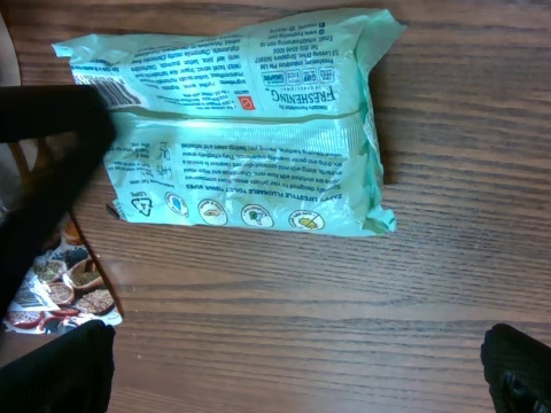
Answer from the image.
Is pixel 527,49 nearer to the point the photo was taken from than pixel 69,24? Format: JSON
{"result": true}
Depth to pixel 201,288, please. (in millimetres) Format: JSON
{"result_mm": 206}
Next: pixel 522,224 or pixel 451,333, which is closer to the camera? Format: JSON
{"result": "pixel 522,224"}
Work out how far pixel 451,333 is from pixel 69,24. (in millimetres) Format: JSON
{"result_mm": 214}
which one closer to camera, pixel 528,203 or pixel 462,383? Format: JSON
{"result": "pixel 528,203"}
